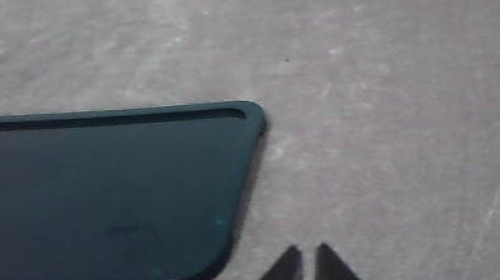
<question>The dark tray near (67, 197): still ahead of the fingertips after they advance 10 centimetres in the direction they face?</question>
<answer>yes</answer>
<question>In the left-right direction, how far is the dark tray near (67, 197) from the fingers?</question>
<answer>14.3 centimetres to the left</answer>
